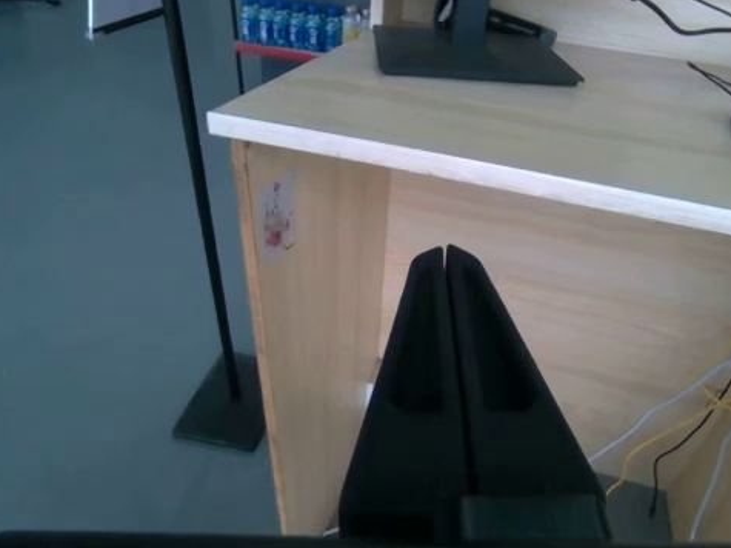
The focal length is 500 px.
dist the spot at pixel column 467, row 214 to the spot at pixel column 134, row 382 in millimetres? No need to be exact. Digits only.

979

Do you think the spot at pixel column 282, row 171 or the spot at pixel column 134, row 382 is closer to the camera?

spot at pixel column 282, row 171

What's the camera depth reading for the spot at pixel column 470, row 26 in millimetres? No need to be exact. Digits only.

567

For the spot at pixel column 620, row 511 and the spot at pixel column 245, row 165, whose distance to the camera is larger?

spot at pixel column 620, row 511

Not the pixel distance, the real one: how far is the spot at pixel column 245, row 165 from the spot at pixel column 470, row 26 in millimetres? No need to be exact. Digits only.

321

